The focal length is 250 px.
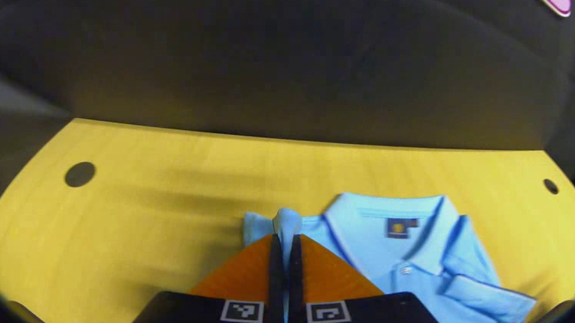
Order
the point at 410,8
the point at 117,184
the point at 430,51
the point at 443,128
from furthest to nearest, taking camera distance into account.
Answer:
the point at 443,128 → the point at 117,184 → the point at 430,51 → the point at 410,8

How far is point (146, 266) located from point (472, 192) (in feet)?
1.372

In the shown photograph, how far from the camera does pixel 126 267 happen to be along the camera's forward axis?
17.3 cm

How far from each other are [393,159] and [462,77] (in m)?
0.164

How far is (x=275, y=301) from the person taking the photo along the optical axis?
0.077 meters

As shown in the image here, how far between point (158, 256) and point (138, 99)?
21.0cm

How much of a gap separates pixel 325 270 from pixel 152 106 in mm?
285

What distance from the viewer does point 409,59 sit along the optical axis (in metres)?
0.198

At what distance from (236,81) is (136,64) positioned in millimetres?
115

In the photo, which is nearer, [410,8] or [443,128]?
[410,8]

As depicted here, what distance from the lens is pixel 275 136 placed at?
325mm

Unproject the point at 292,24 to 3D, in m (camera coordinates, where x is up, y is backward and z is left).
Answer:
(0.128, -0.174, -0.004)

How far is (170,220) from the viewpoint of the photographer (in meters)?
0.227

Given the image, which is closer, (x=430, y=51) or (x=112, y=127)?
(x=430, y=51)

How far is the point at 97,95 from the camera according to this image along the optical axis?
248 millimetres

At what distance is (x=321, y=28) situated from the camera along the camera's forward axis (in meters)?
0.176

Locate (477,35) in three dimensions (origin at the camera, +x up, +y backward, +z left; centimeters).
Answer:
(13.4, -15.9, -19.5)

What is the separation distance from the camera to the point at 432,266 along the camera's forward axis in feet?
0.651

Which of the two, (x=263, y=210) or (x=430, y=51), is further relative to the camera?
(x=263, y=210)

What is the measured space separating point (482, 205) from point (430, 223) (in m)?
0.118

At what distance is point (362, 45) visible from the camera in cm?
18.9

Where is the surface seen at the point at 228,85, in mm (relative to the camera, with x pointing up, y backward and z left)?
(88, -237, 62)

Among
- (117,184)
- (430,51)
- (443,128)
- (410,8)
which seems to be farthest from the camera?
(443,128)
